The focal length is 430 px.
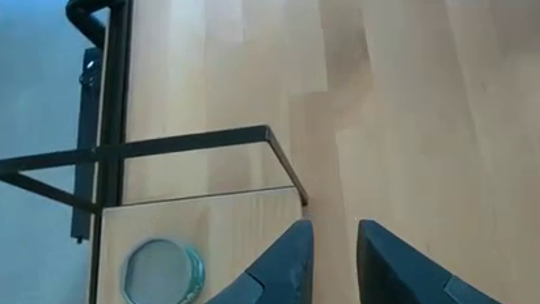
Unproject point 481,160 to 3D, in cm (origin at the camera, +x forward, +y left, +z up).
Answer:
(40.5, -20.9, -0.8)

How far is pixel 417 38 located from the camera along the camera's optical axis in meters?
0.47

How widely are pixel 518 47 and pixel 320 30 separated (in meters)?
0.21

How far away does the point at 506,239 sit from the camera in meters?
0.38

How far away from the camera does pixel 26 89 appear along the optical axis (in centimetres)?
174.3

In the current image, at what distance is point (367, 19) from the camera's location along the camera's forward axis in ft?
1.61

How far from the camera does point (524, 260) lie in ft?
1.20

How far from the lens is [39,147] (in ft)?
5.36

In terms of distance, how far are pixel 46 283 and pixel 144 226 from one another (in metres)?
1.26

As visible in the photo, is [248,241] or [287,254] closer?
[287,254]

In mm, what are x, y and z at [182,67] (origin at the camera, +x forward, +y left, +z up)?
(523, 104, 102)

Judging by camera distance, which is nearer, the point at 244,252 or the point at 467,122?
the point at 244,252

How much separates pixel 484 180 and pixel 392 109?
0.380 feet

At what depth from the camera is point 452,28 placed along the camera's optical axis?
18.15 inches

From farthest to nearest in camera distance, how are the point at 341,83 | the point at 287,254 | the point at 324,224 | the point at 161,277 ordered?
1. the point at 341,83
2. the point at 324,224
3. the point at 161,277
4. the point at 287,254

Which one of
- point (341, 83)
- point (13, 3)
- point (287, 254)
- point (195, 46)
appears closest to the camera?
point (287, 254)

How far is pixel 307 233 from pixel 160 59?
0.48 meters

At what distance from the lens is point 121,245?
0.41 meters

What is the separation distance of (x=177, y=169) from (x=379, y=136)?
0.728 feet

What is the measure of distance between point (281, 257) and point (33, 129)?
1.83m

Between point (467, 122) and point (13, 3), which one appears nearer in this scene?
point (467, 122)

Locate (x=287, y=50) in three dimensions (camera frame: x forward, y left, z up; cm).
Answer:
(49.8, -2.1, 11.8)

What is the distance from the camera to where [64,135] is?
5.322 feet
